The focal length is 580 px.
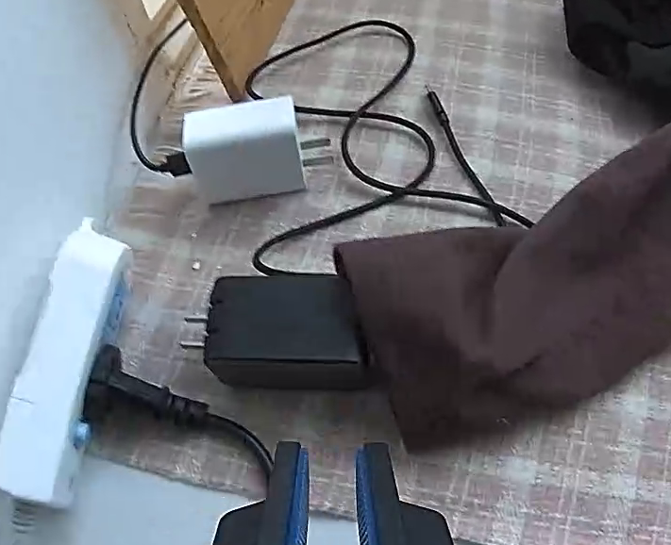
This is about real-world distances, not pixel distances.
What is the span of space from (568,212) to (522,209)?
0.04 m

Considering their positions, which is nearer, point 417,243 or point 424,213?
point 417,243

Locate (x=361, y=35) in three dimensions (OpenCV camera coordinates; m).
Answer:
(0.017, -0.148, 0.339)

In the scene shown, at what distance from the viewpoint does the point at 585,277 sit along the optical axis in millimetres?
233

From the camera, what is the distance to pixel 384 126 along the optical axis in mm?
302

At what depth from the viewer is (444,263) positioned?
0.708 ft

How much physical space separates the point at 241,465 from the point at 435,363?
9.0cm

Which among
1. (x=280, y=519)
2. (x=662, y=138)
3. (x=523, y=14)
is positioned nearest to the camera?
(x=280, y=519)

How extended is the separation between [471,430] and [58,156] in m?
0.21

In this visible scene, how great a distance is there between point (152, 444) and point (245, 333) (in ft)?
0.24

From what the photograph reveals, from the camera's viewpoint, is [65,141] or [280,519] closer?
[280,519]

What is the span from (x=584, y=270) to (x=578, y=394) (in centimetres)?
5.3

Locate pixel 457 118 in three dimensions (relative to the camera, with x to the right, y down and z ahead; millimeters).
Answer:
(66, -84, 302)

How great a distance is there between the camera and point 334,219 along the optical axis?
274 millimetres

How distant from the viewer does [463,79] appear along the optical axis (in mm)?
315

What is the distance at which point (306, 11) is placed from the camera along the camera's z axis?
0.35 metres

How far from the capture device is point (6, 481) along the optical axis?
6.96 inches

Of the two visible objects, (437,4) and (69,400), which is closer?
(69,400)

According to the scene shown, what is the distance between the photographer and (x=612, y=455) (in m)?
0.21

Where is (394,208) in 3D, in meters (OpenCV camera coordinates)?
(0.028, -0.031, 0.277)

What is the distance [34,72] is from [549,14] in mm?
313

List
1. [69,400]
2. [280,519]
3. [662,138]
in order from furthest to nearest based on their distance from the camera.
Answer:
[662,138] > [69,400] > [280,519]

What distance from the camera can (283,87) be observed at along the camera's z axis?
32.2 centimetres
